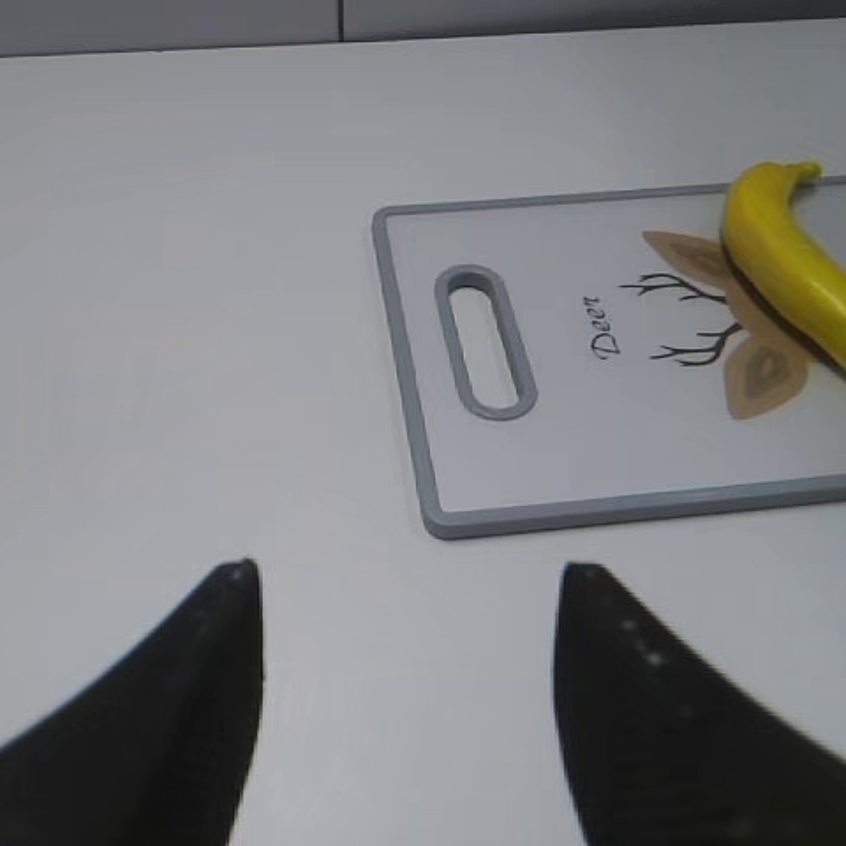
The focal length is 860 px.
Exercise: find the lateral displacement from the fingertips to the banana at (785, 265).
Probably 0.198 m to the right.
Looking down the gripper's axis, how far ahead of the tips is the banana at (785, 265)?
About 0.344 m.
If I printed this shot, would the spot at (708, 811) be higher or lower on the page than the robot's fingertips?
The spot at (708, 811) is lower in the shot.
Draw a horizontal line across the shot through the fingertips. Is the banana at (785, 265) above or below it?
The banana at (785, 265) appears above the fingertips in the shot.
